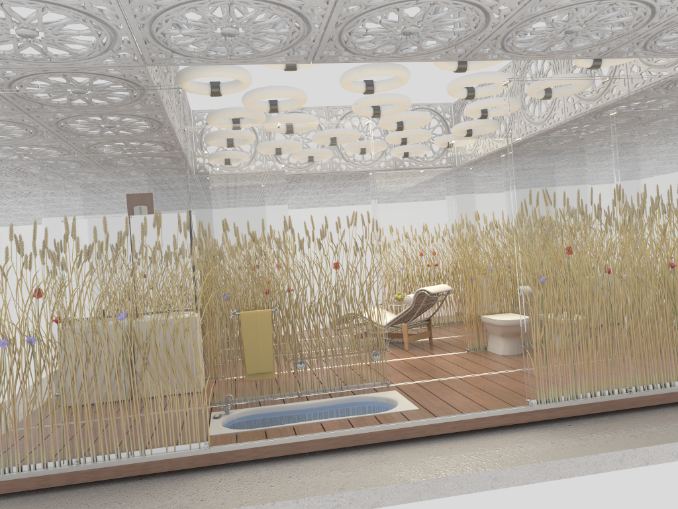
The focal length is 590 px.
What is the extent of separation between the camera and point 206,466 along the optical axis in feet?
14.2

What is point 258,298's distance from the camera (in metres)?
5.51

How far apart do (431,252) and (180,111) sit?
6.23 meters

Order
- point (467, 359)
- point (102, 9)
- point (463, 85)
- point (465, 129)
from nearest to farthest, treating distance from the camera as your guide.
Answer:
point (102, 9)
point (463, 85)
point (467, 359)
point (465, 129)

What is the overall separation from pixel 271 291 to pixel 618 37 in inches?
140

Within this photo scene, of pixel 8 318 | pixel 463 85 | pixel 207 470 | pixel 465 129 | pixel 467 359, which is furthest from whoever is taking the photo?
pixel 465 129

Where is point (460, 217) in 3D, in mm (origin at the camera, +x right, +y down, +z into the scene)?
(1489, -450, 7197)

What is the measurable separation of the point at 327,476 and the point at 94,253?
2212mm

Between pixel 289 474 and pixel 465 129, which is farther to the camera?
pixel 465 129

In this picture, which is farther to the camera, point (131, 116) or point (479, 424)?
point (479, 424)

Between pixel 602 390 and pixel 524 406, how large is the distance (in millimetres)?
668

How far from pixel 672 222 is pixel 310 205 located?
3.14 metres

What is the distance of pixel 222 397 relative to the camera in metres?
5.44

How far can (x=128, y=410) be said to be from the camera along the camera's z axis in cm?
410

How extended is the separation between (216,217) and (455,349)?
365 centimetres

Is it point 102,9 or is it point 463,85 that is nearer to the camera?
point 102,9

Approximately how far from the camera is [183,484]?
4.02m

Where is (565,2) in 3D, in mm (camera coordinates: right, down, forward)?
(1423, -1586, 3696)

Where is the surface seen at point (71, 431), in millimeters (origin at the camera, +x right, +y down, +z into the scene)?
(-1839, 1212, 4032)

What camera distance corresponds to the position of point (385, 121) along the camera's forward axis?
25.6 ft

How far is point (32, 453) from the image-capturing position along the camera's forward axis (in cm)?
399

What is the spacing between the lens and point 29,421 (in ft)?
13.1

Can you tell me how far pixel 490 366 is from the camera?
20.6 ft
